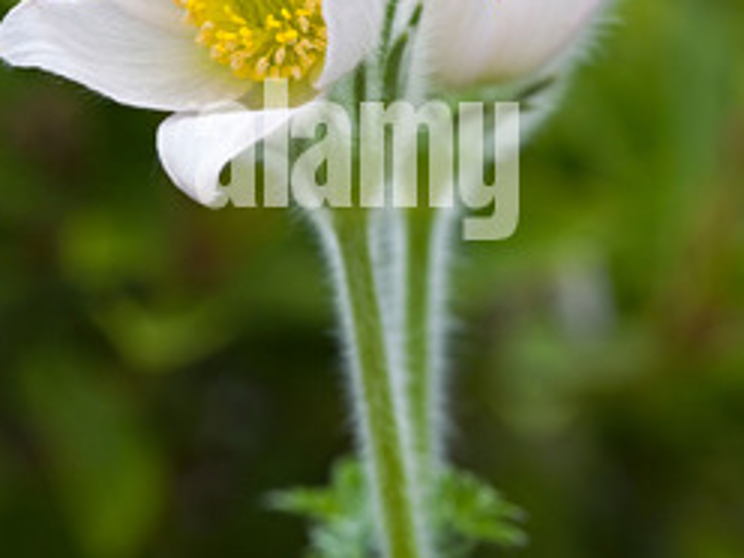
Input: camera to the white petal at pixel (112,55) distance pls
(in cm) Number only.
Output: 41.5
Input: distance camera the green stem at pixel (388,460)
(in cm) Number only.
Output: 44.7
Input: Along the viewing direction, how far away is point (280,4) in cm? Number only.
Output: 42.5
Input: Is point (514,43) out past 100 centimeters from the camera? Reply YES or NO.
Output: NO
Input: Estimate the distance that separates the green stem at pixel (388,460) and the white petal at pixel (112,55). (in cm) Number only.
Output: 7.9
